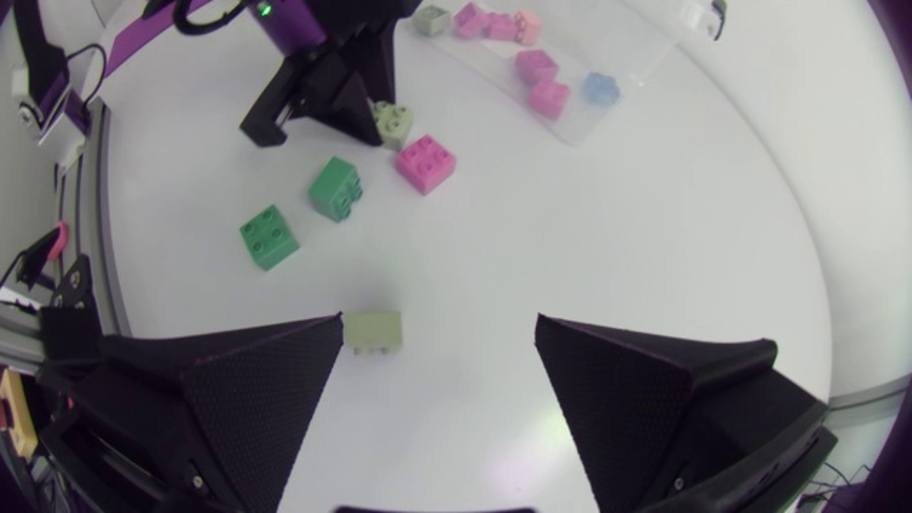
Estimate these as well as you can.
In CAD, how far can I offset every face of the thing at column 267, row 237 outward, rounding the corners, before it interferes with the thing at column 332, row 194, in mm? around 23 mm
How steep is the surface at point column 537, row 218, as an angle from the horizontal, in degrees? around 0°
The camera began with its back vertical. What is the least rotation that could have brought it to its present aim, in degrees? around 70°
